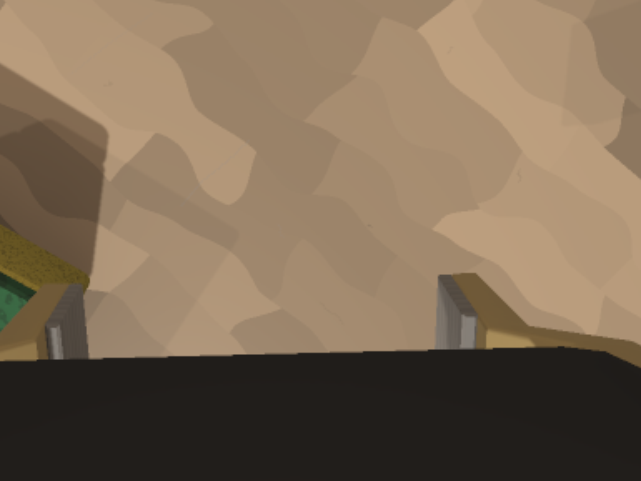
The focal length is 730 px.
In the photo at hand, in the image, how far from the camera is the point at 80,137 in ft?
0.66

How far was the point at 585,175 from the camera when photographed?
220 millimetres

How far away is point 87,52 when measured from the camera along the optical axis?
0.634ft

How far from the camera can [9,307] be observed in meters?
0.18

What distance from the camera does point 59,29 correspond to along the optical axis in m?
0.19

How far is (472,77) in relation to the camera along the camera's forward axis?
8.15 inches

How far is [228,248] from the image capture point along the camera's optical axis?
21.6 centimetres

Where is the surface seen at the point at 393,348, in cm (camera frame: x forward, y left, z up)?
(23.2, -2.2, -3.3)

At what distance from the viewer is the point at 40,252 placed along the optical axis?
0.673ft

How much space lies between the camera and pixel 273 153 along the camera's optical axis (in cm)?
20.8
